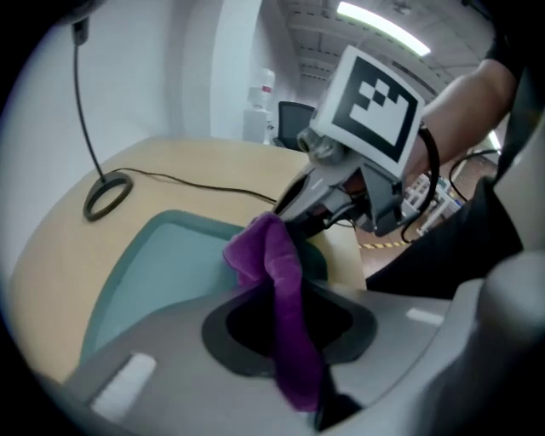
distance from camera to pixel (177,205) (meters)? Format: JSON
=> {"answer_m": 0.182}
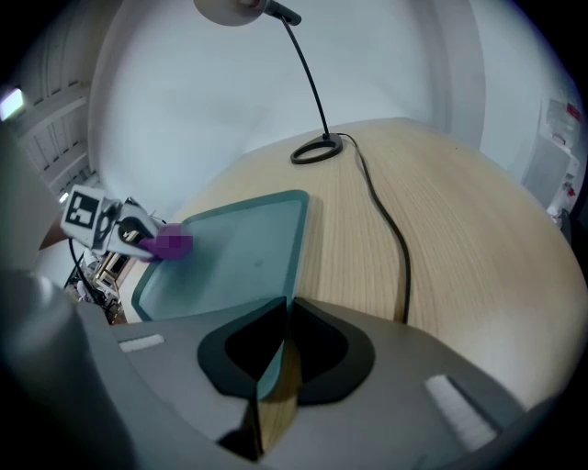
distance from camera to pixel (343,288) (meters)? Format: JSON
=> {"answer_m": 0.099}
